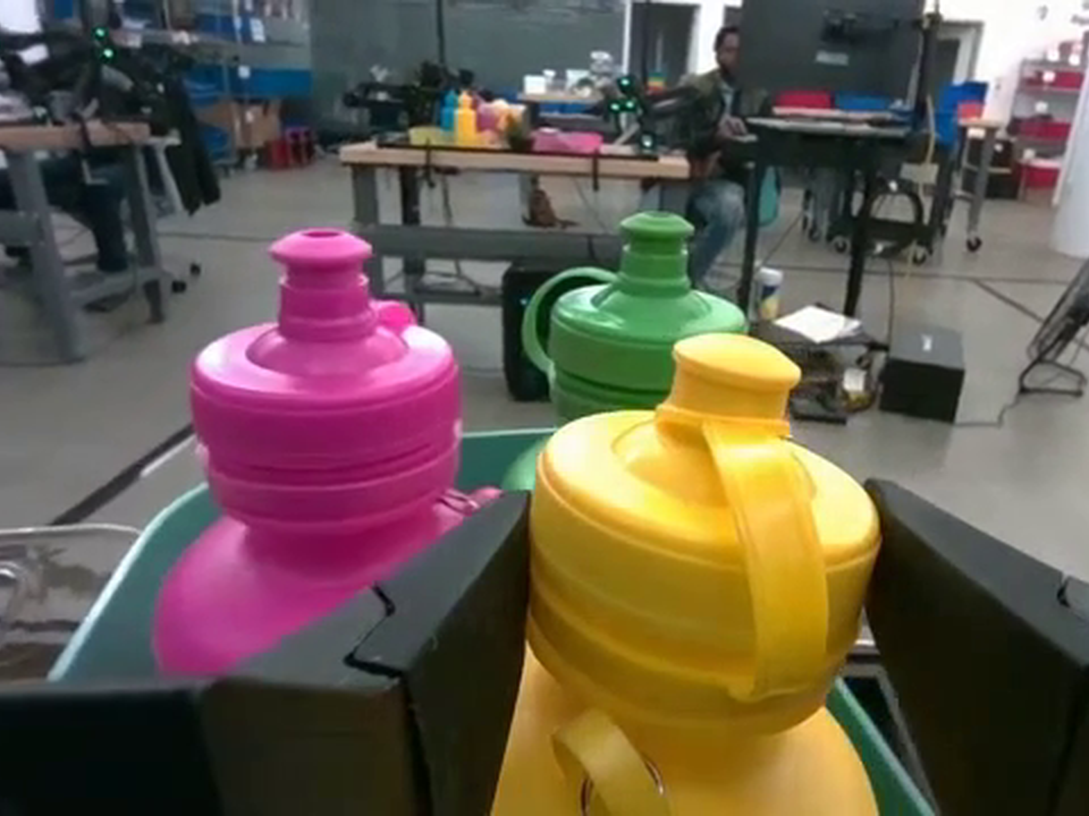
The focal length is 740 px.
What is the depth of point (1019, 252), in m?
5.42
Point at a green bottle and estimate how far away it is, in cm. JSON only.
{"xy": [649, 307], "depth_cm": 17.5}
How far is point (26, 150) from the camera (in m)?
2.58
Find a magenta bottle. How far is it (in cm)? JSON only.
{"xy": [330, 486], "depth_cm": 13.2}
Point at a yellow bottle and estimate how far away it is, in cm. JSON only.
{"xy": [702, 570], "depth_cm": 8.2}
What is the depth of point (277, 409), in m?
0.12
